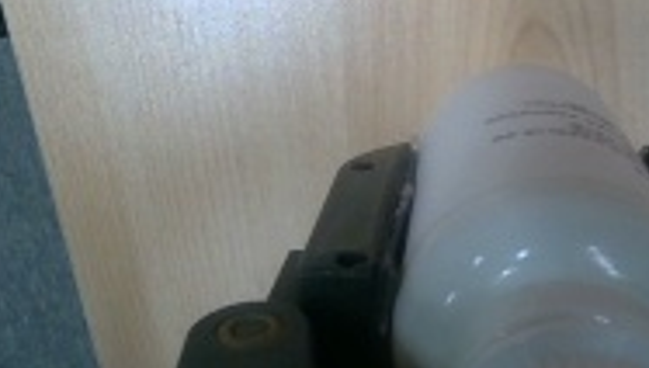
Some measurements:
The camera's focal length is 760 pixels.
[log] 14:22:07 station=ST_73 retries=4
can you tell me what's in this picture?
a pale, whitish bottle with dark print on it is next to a black gripper finger, over a light wood surface.
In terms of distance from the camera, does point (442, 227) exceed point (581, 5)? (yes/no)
no
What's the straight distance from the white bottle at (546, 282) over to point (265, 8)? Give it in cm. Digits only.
12.7
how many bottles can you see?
just one
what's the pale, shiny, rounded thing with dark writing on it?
a whitish bottle
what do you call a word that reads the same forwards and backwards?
it's called a palindrome, like 'level'.
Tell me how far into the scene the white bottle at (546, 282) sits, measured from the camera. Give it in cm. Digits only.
6.9
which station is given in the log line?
the log gives the station as ST_73.
